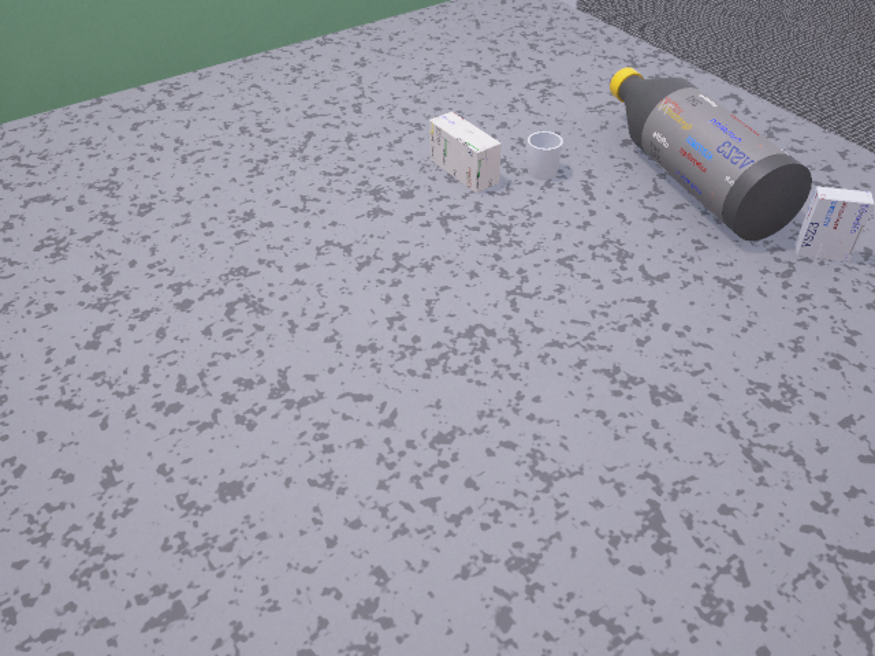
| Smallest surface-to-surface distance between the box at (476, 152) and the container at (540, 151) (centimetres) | 3 cm |
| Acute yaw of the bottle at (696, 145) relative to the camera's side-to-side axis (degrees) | 68° |
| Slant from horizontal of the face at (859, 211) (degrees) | 90° |
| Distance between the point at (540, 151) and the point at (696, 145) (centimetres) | 13 cm |
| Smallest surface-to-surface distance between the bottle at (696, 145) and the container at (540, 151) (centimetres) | 7 cm |
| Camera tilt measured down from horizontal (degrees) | 44° |
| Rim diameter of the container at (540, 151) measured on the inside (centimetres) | 3 cm |
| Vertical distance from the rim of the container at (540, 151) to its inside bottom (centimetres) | 3 cm |
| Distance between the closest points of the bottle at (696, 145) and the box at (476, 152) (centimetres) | 13 cm |
